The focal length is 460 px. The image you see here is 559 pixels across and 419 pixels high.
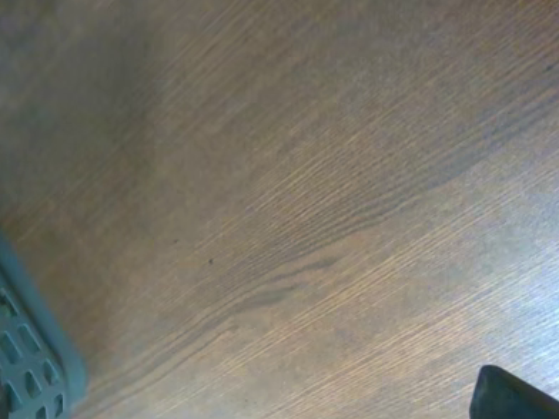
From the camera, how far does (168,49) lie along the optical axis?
1.191 ft

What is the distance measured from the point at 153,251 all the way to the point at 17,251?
0.14m

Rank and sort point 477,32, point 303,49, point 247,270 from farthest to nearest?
point 247,270
point 303,49
point 477,32

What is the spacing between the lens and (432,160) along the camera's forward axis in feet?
1.07

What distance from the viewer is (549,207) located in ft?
1.03

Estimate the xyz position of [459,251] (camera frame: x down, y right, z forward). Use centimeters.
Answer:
(2.9, 12.3, 32.8)

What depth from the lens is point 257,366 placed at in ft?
1.21

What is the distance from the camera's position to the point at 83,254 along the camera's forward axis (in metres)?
0.40

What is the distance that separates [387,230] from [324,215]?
0.05 meters

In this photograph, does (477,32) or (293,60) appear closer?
(477,32)

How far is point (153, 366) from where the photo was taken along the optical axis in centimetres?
39.0

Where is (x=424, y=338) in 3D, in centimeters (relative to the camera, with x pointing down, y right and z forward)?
(9.3, 10.3, 33.8)

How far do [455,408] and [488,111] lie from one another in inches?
8.18

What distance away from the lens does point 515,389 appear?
84 mm

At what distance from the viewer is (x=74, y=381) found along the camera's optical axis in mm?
389

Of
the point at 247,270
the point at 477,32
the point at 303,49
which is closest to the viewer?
the point at 477,32

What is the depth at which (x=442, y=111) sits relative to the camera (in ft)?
1.06

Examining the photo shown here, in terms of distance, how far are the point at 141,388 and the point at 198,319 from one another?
8.8cm

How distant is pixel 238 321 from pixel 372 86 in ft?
0.67

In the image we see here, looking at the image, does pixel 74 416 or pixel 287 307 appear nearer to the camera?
pixel 287 307

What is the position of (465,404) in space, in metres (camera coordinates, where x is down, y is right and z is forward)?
(0.139, 0.131, 0.336)

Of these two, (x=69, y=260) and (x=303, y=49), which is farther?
(x=69, y=260)

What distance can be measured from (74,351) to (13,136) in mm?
205
